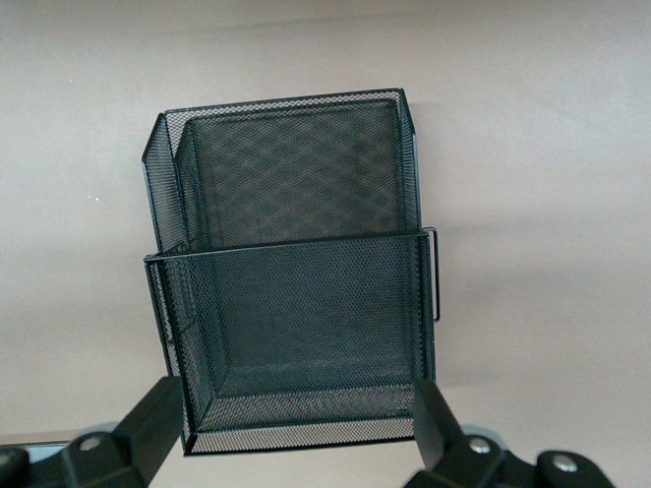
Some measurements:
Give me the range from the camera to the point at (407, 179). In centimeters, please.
40.0 centimeters
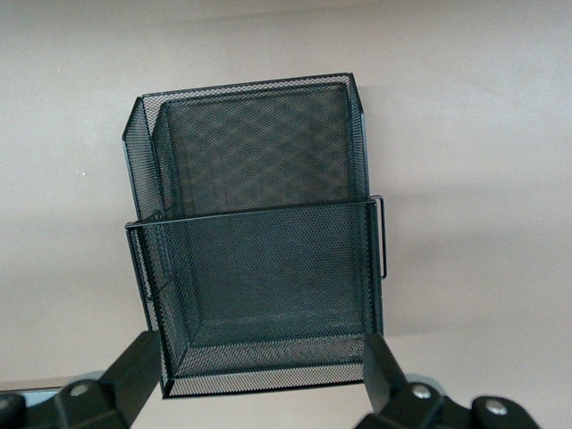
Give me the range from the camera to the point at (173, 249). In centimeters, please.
44.4 centimeters
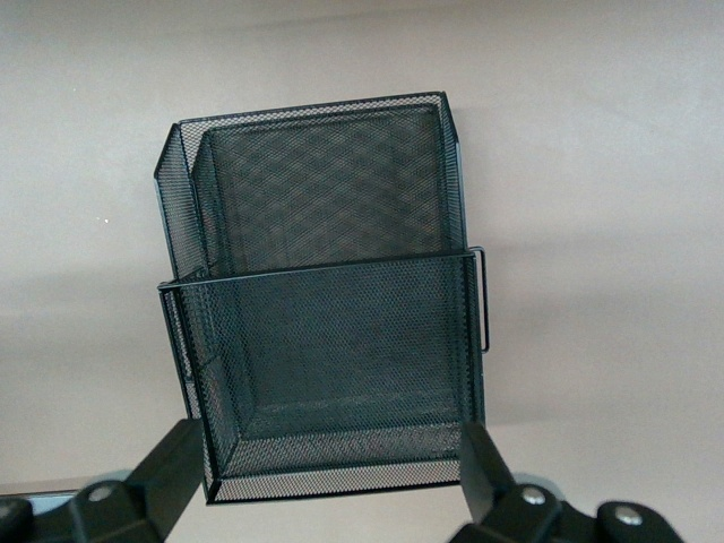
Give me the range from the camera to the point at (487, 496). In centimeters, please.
11.7 centimeters
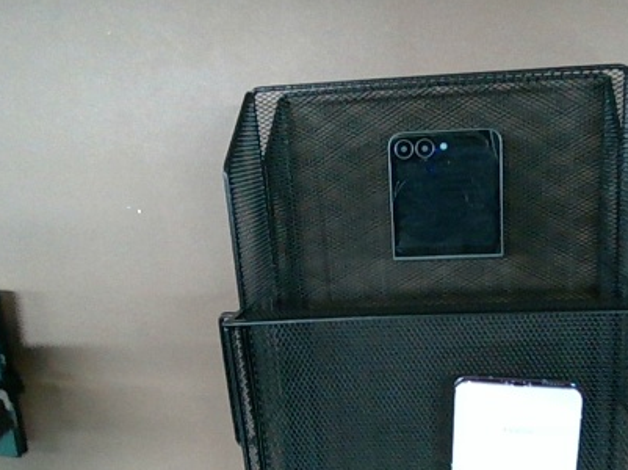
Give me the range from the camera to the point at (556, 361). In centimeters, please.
45.8 centimeters
